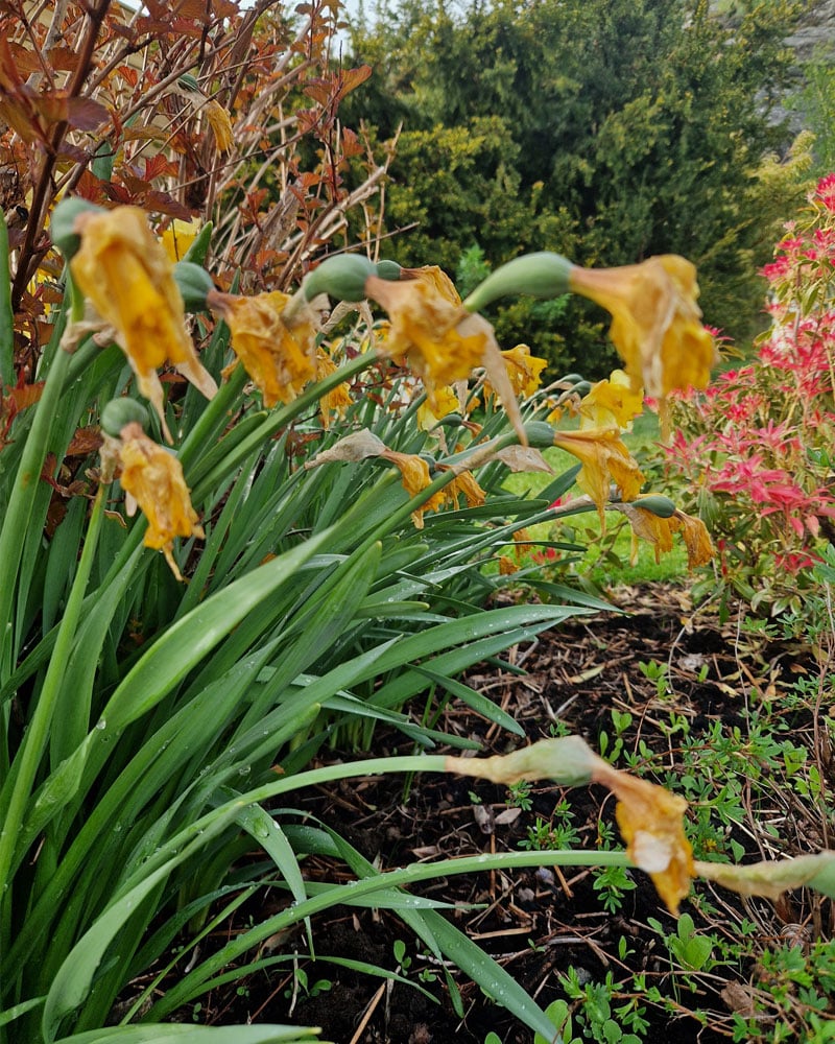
How long does the daffodil at (137,299) measure from end to end? Answer in mm. Tell me briefly.
Best guess, 48 mm.
The seed pod at (340,278), length end to end? Answer in mm. Tell me briefly.
Best guess, 17 mm.
how wide would u say the seed pod at (340,278) is
Answer in mm. Tell me briefly.
I'd put it at 10 mm.
